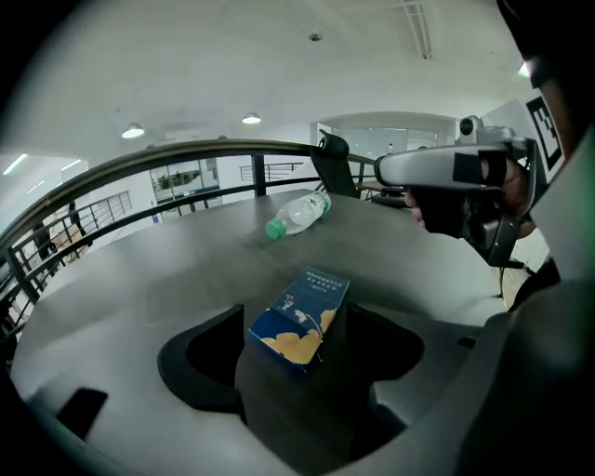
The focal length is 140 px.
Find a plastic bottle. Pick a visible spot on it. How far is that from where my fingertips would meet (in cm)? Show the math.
Where the fingertips would meet: at (309, 301), depth ≈ 11.0 cm
Plastic bottle: at (298, 214), depth ≈ 27.9 cm
Ahead = object depth - fingertip depth = 27.9 - 11.0 = 16.9 cm
Right of the fingertips ≈ -1.0 cm
Down from the fingertips ≈ -9.8 cm
Total distance = √(ahead² + right² + down²) = √(16.9² + (-1.0)² + (-9.8)²) = 19.6 cm
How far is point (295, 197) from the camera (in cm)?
61.7
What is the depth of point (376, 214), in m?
0.421
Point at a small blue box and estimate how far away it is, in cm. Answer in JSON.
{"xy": [294, 326], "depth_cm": 10.1}
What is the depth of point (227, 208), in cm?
47.5
